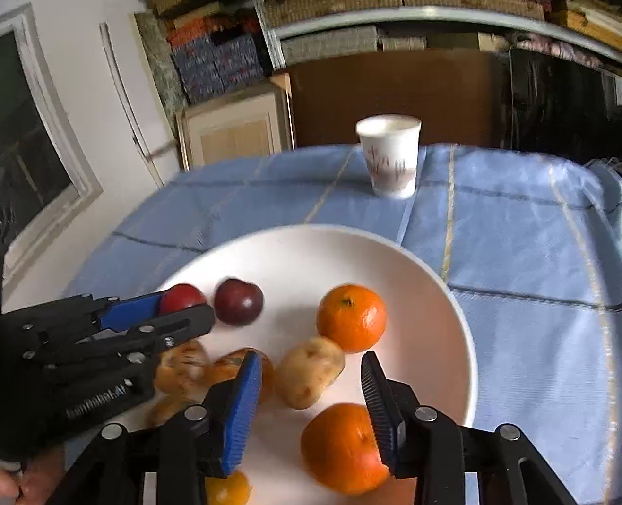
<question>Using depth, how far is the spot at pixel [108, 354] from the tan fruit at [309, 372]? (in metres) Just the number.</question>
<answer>0.099</answer>
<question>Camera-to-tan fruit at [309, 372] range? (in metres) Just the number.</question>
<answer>0.143</answer>
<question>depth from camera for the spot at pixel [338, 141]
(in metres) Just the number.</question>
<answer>1.166</answer>
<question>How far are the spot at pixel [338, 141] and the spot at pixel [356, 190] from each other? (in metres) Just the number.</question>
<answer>0.893</answer>
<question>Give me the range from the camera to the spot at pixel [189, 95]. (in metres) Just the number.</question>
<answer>1.351</answer>
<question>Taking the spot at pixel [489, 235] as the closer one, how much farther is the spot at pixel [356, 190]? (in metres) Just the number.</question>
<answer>0.114</answer>
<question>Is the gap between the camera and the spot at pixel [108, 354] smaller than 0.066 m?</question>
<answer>no</answer>
